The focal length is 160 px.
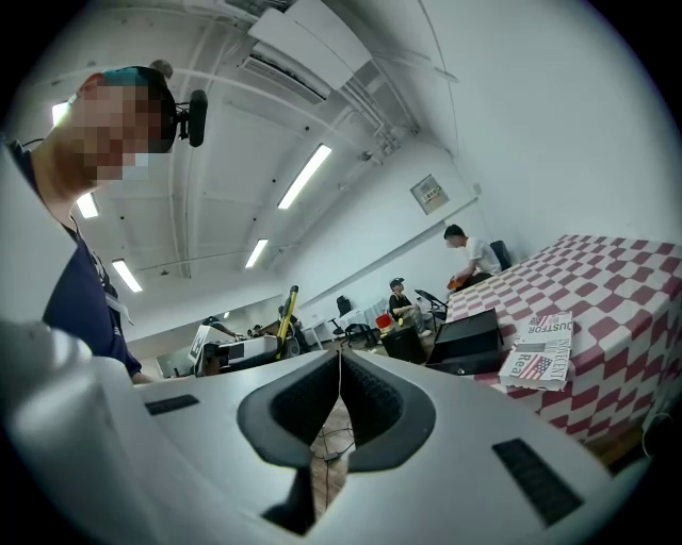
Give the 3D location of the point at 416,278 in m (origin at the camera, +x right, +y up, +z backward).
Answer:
(1.438, -0.138, -2.913)

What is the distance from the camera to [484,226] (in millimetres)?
1952

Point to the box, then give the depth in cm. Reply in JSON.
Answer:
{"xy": [468, 339], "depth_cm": 44.3}

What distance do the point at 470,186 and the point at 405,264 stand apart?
5.738 feet

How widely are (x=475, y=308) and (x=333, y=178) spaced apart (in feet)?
10.304

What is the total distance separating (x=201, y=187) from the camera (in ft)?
6.081

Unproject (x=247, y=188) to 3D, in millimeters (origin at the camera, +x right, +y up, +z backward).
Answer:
(-1605, 1421, -2379)

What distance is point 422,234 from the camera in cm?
267.0

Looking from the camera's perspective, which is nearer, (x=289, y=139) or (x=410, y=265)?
(x=289, y=139)

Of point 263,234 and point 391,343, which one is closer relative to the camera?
point 391,343

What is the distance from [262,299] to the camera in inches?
187.50

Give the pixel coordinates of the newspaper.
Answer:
[538, 358]

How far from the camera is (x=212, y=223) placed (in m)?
2.610

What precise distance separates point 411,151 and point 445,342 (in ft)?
10.263

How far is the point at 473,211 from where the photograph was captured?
2.005 metres

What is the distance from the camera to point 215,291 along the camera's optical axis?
3.906 metres

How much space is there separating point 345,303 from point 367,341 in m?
1.098

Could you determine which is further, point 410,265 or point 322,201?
point 322,201

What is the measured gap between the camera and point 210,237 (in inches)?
114.53
